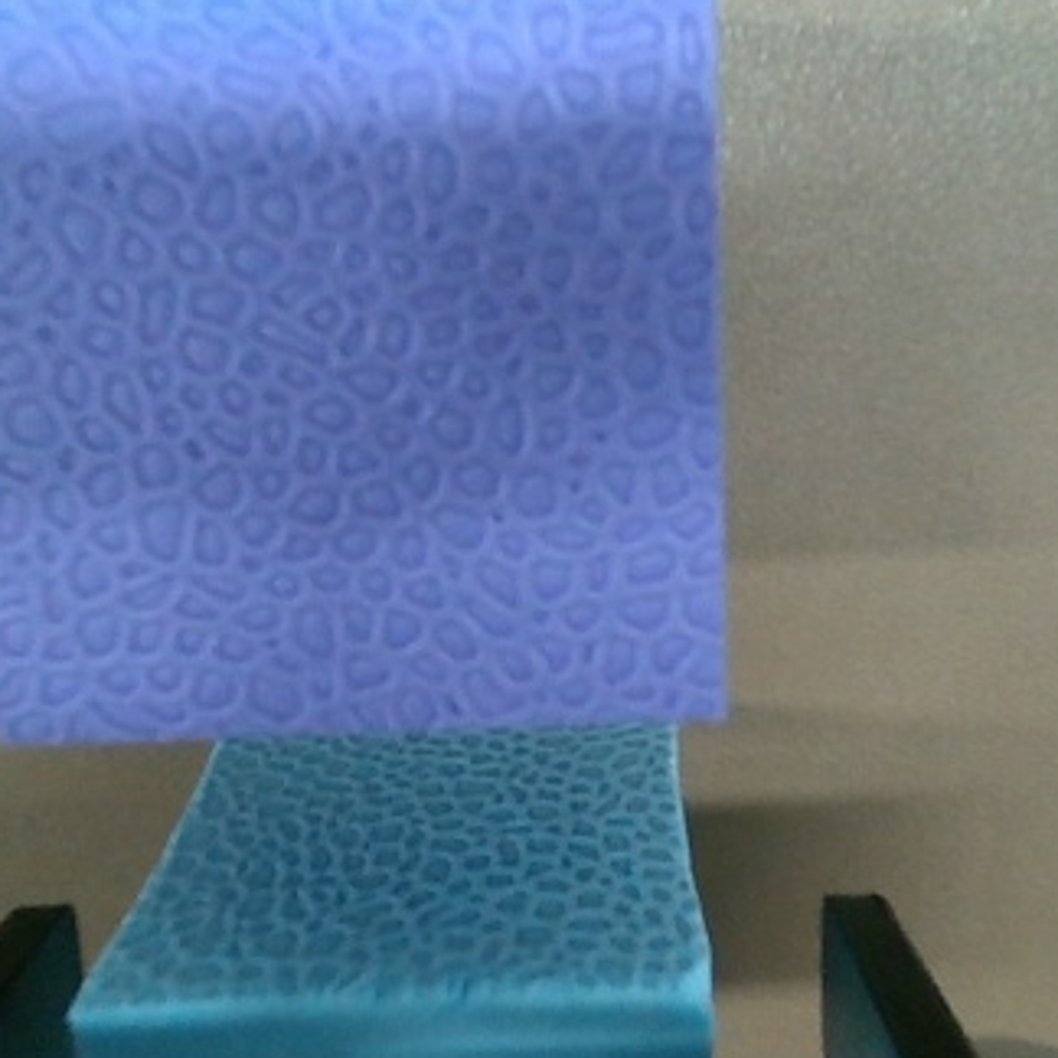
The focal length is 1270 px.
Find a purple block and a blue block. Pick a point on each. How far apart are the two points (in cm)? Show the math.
Purple block: at (305, 347), depth ≈ 9.6 cm
Blue block: at (403, 1004), depth ≈ 11.1 cm
Gap in the image plane ≈ 5.6 cm
Depth gap = 11.1 - 9.6 = 1.5 cm
Total distance = sqrt(gap in the image plane^2 + depth gap^2) = sqrt(5.6^2 + 1.5^2) = 5.8 cm
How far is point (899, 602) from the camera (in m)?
0.165
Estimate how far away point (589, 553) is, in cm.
10.0
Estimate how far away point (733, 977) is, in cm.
18.0
